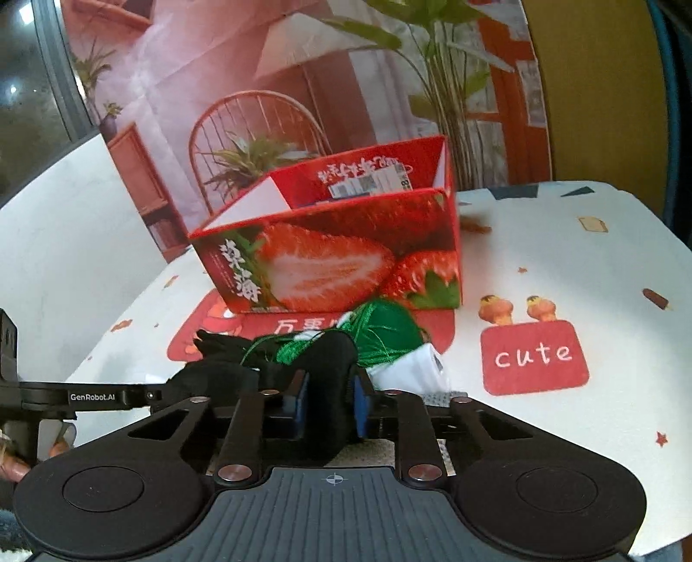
Depth of the spot at pixel (115, 311) from the viewer (inches)? No need to be exact.

The spot at pixel (115, 311) lies at roughly 46 inches from the camera.

The spot at pixel (115, 311) to the spot at pixel (433, 459), how far (inches)? No need to be exact.

distance from the spot at pixel (115, 311) to the spot at pixel (433, 459) is roughly 58 inches

Could you check if the spot at pixel (437, 243) is closer to the camera than 20 inches?

Yes.

From the spot at pixel (437, 243), how far is the spot at pixel (562, 219) (inches)? No need to be exact.

The direct distance between the spot at pixel (437, 243) and the spot at pixel (562, 219) works out to 11 inches.

Which one is more in the foreground, the spot at pixel (562, 219) or the spot at pixel (468, 195)?

In the depth comparison of the spot at pixel (562, 219) and the spot at pixel (468, 195), the closer one is the spot at pixel (562, 219).

depth check: the spot at pixel (523, 240) vs the spot at pixel (251, 435), which is farther

Comparing the spot at pixel (523, 240) with the spot at pixel (251, 435), the object at greater depth is the spot at pixel (523, 240).

